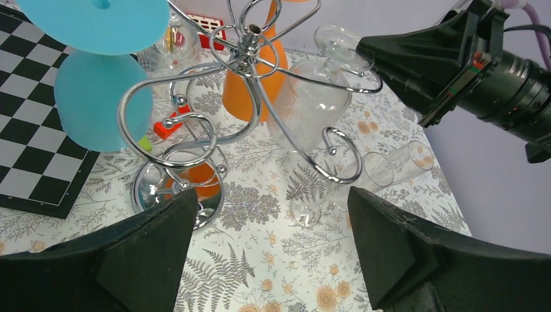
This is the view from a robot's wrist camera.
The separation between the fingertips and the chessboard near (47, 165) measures 398 mm.
